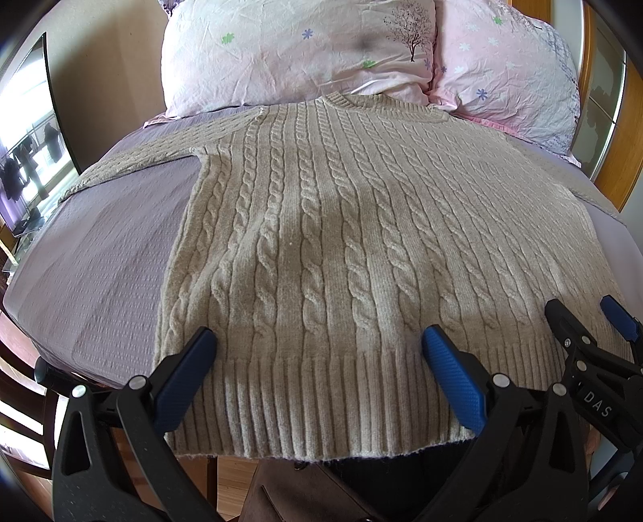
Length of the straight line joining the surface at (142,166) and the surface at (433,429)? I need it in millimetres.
382 millimetres
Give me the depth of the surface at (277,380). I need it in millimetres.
97 millimetres
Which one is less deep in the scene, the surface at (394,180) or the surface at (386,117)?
the surface at (394,180)
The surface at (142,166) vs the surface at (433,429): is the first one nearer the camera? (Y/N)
N
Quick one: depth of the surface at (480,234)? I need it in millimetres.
158 millimetres
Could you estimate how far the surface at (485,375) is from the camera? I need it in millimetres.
66 millimetres
